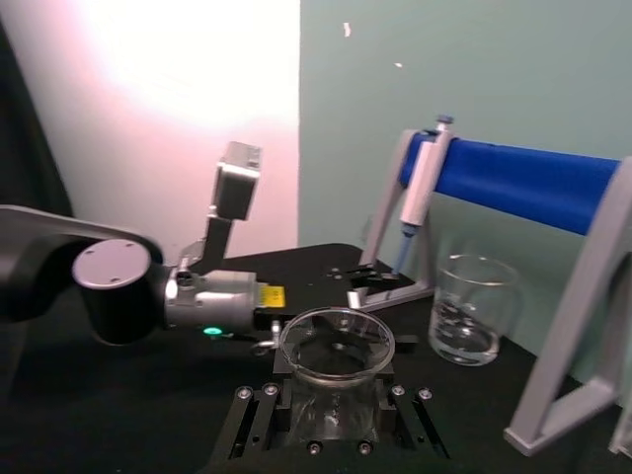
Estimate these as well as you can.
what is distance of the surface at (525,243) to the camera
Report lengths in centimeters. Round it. 50 cm
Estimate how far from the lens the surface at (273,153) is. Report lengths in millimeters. 1028 mm
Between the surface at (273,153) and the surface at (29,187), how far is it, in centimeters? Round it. 54 cm
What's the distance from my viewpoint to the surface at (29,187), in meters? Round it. 0.73 m
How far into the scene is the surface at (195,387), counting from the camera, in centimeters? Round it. 43 cm
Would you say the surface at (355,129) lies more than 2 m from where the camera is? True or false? false
